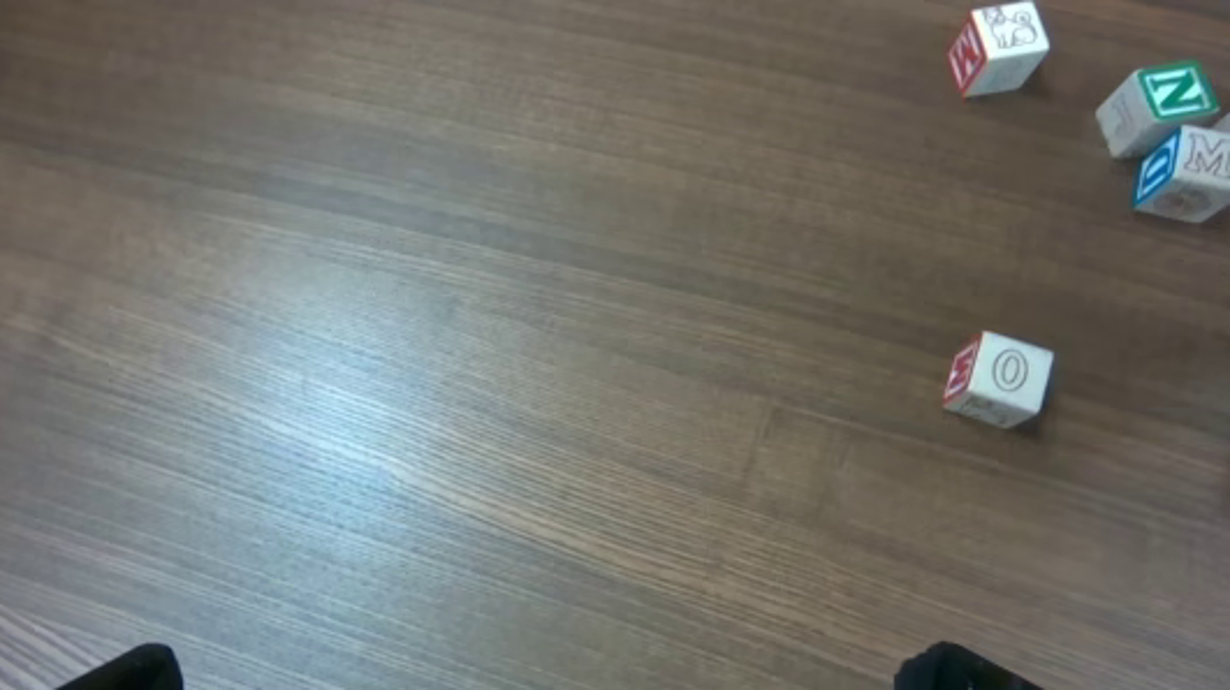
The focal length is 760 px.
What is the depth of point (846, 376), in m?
0.360
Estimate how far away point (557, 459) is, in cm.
36.0
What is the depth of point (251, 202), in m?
0.416
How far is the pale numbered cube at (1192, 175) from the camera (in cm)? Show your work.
True span ≈ 4.2 cm
Endpoints: (1183, 221), (1203, 128)
Span in the image = sqrt((1203 - 1183)^2 + (221 - 128)^2) = 95 px
Depth = focal length * true span / span in the image = 760 * 4.2 / 95 = 33.6 cm
